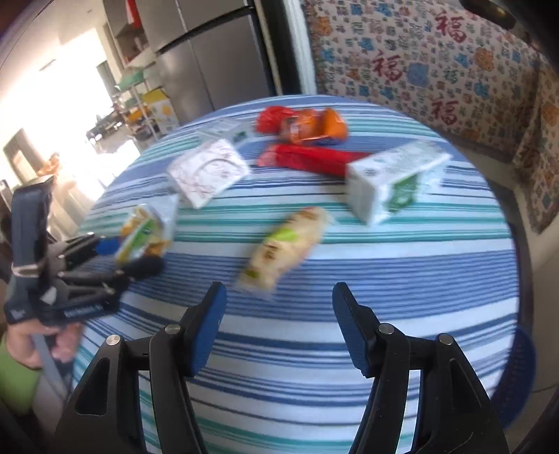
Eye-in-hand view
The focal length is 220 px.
Compute the depth of pixel x=448, y=133 in camera coordinates. Measure in cm. -> 59.1
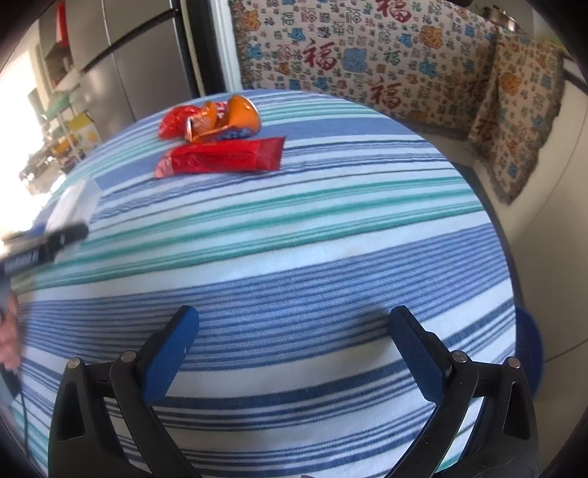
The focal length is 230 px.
Compute the depth of pixel x=246, y=251 in camera coordinates. Measure in cm. -> 13.9
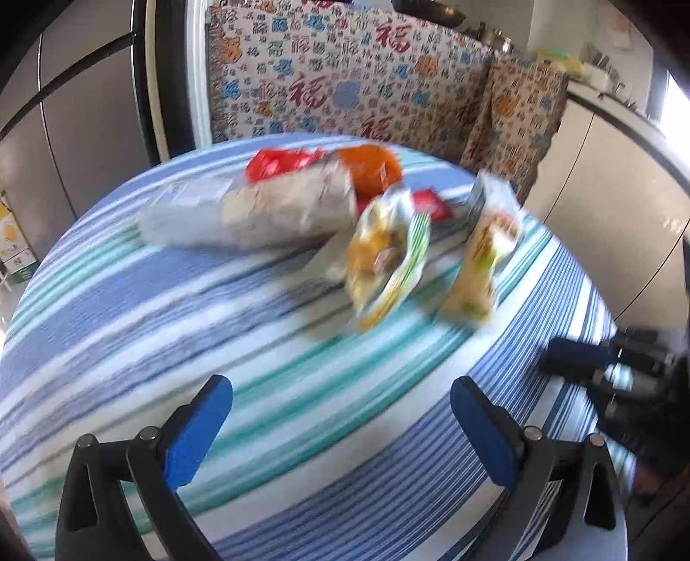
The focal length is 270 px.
Compute the depth of pixel x=522, y=149 in camera coordinates. Measure in cm. -> 63.4
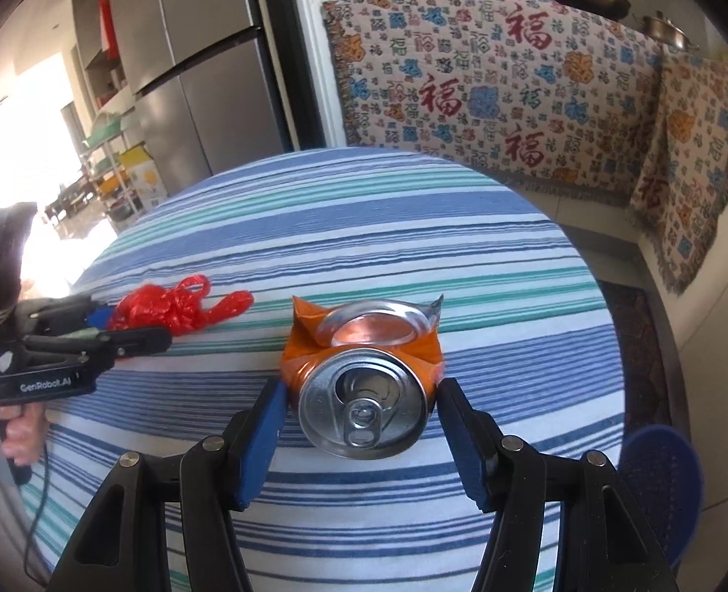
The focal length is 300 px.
Compute the depth of pixel x=259, y=475 in camera coordinates. Measure in cm. -> 7.5
